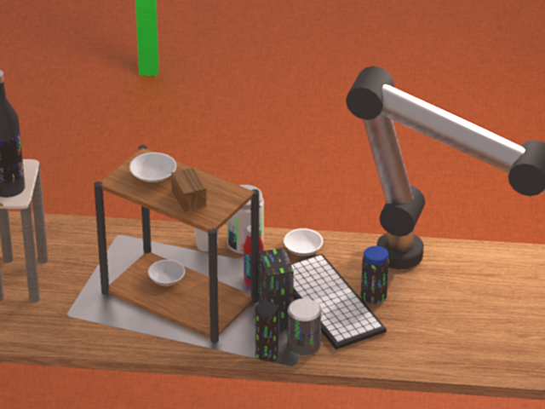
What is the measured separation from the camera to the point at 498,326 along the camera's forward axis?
408.9cm

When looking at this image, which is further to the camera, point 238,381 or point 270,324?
point 238,381

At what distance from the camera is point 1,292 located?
4139mm

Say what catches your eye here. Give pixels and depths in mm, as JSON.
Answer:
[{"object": "bowl", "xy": [152, 167], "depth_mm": 4032}]

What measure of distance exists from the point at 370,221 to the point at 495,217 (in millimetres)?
400

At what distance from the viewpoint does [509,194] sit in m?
5.867

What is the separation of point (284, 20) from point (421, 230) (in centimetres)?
132.9

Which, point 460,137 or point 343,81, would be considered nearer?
point 460,137

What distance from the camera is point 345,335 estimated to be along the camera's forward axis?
403.7 cm

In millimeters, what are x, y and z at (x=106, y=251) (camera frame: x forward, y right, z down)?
(4098, -376, 107)

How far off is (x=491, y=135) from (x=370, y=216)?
6.070 ft

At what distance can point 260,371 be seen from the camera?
156.26 inches

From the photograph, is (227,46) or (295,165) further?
(227,46)

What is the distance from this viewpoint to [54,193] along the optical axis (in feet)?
19.222

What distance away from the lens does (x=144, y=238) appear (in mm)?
4247

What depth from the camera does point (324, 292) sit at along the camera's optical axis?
4153 mm

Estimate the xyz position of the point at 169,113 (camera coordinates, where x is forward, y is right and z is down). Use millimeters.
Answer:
(6225, -352, -311)

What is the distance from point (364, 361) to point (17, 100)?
103.51 inches
